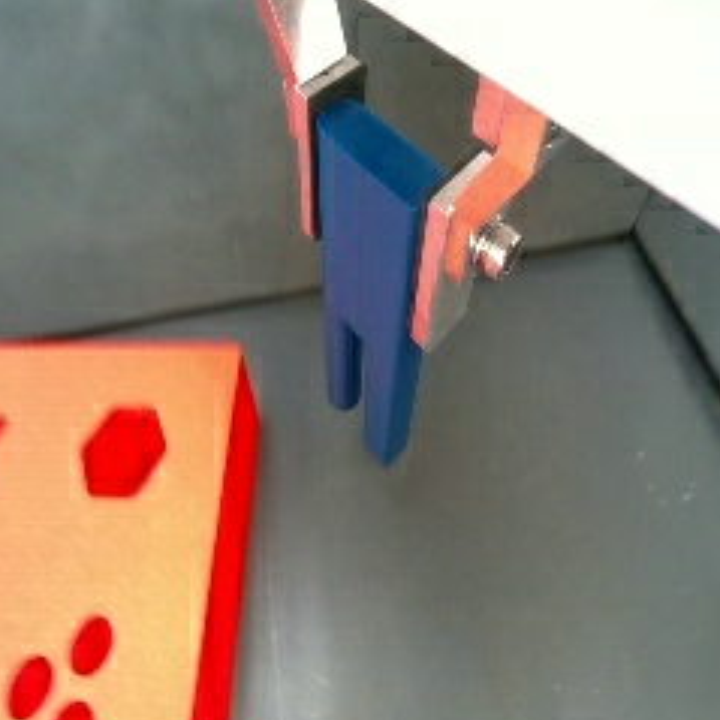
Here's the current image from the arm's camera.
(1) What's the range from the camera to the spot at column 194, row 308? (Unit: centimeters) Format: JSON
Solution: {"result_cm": 28.3}
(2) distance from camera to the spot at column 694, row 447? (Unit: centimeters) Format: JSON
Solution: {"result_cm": 24.9}
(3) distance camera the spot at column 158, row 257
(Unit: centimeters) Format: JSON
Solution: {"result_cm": 27.5}
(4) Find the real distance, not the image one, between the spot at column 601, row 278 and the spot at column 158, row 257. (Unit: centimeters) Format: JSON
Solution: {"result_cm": 27.4}
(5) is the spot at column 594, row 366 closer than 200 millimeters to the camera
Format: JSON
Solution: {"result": false}
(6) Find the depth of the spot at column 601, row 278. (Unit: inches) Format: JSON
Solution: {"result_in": 11.9}
